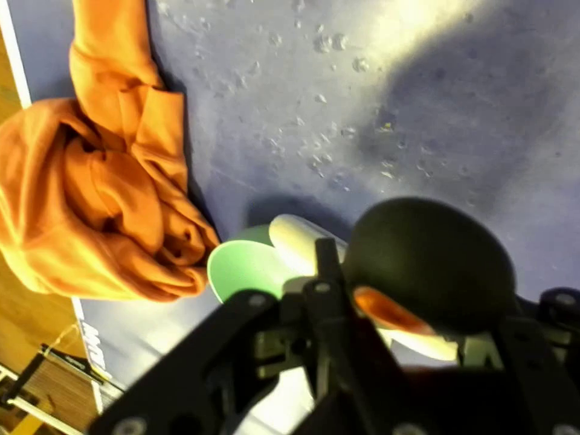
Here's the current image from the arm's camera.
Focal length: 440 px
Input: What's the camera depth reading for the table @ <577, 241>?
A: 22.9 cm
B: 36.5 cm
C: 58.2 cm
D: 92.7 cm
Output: B
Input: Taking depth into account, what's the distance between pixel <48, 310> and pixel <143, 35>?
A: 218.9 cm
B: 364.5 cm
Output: B
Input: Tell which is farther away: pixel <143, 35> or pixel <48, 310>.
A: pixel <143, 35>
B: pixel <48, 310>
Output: B
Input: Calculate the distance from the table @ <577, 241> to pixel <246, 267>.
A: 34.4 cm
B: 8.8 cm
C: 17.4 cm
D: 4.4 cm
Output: A
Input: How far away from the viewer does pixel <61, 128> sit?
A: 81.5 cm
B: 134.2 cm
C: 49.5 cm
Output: C
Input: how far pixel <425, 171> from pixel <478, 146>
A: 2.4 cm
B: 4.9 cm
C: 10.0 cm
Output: B
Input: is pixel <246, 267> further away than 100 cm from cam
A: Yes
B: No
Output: B
